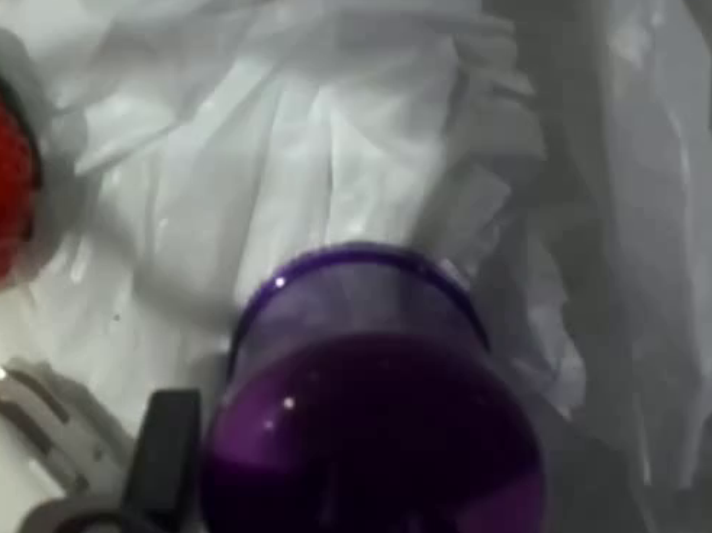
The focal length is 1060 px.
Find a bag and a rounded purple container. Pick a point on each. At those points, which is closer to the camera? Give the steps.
Bag: at (622, 25), depth: about 16.8 cm
Rounded purple container: at (371, 469), depth: about 12.8 cm
Depths: 12.8 < 16.8
Answer: rounded purple container
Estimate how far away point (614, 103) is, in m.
0.17
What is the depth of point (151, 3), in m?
0.16
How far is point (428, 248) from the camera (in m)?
0.18
